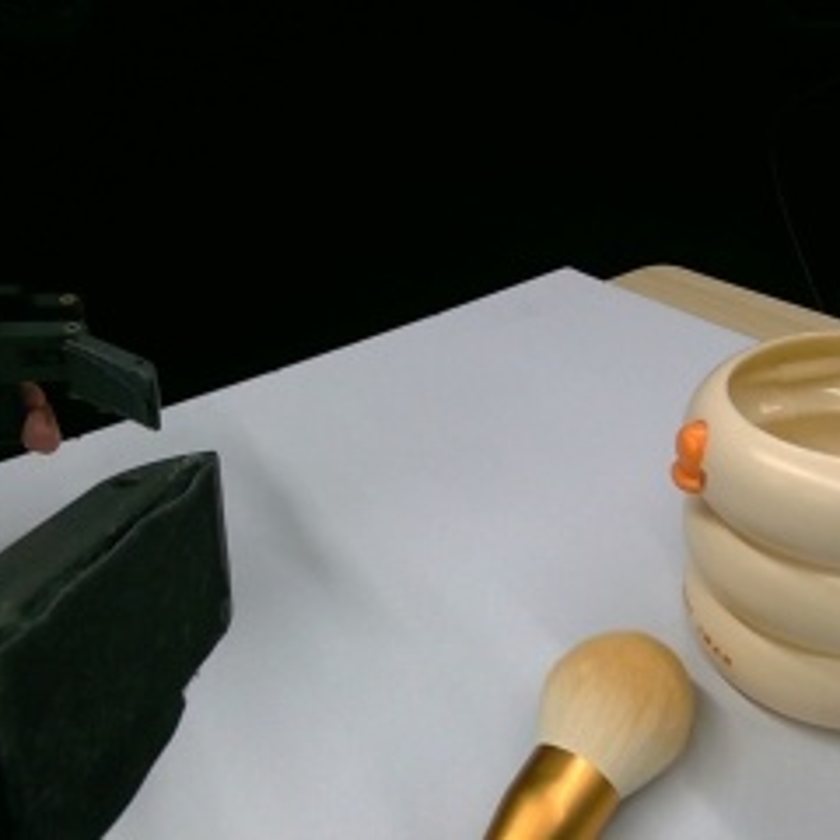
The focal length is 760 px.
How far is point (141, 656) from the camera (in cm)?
7.1
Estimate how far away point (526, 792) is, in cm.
21.2
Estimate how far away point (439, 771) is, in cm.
24.6
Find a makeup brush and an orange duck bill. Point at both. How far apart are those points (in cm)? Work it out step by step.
Makeup brush: at (593, 736), depth ≈ 21.7 cm
Orange duck bill: at (691, 456), depth ≈ 22.5 cm
Difference across the image ≈ 8.5 cm
Depth difference = 22.5 - 21.7 = 0.8 cm
Total distance = √(difference across the image² + depth difference²) = √(8.5² + 0.8²) = 8.5 cm
